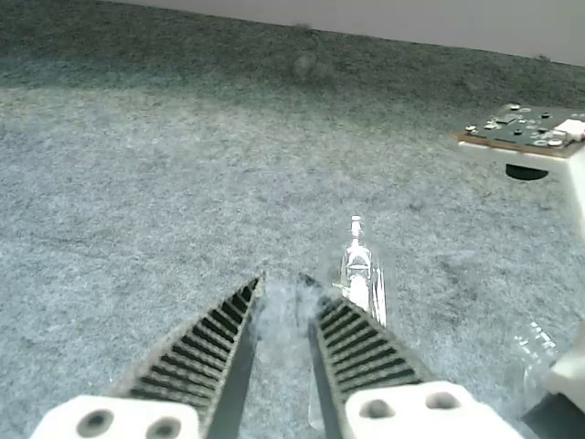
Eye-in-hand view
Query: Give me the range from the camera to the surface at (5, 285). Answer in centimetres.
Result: Approximately 22.5 cm
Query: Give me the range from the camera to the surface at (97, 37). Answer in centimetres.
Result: Approximately 38.8 cm
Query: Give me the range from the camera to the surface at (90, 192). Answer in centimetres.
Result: Approximately 27.1 cm
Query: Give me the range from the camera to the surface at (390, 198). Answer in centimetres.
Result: Approximately 28.8 cm
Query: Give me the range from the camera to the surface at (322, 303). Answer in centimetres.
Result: Approximately 11.5 cm
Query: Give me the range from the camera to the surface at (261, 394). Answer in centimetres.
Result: Approximately 20.1 cm
